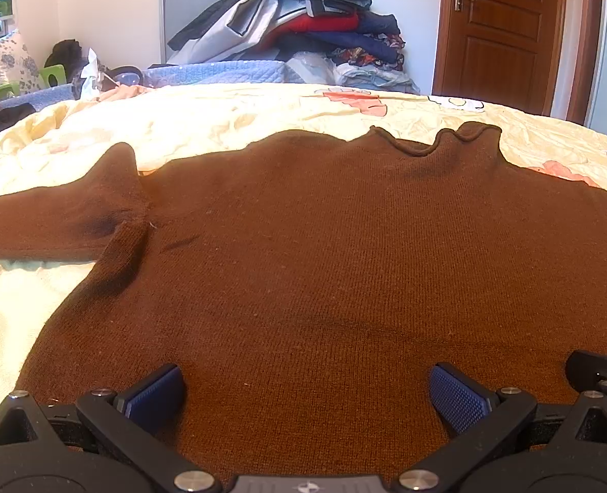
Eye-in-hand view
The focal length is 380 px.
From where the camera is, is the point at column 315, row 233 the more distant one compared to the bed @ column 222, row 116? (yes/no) No.
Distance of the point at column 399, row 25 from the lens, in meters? 2.054 metres.
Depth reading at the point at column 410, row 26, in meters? 2.051 metres.
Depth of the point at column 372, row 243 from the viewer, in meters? 0.217 metres.
